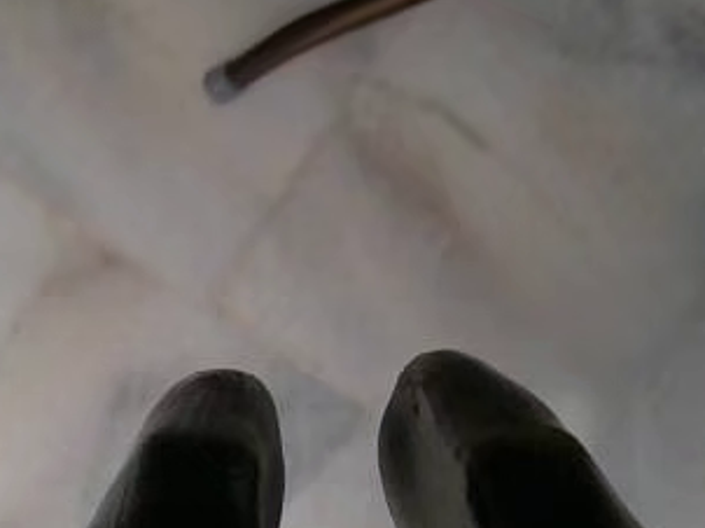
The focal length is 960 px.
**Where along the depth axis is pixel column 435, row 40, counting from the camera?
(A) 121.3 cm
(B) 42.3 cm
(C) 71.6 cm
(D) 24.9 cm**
(C) 71.6 cm

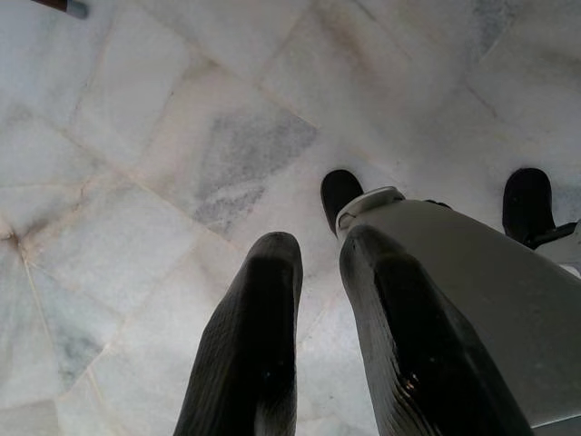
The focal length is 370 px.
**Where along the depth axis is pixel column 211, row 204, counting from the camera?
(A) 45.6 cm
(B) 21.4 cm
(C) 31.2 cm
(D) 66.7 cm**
(D) 66.7 cm

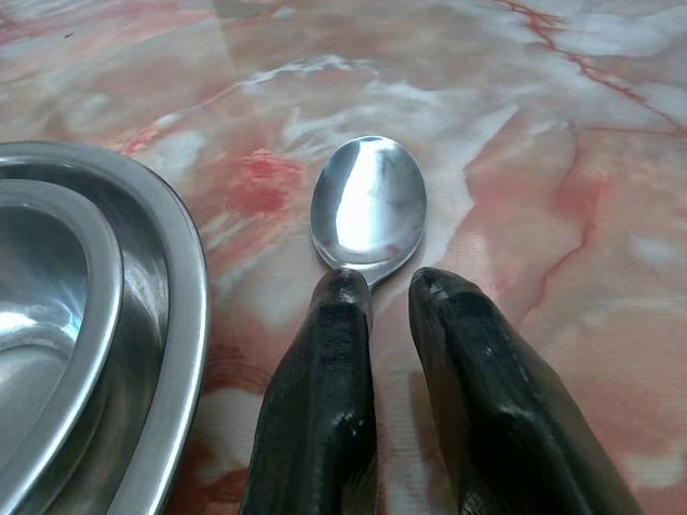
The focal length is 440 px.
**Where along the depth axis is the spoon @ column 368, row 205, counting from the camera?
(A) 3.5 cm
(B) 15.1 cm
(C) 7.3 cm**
(B) 15.1 cm

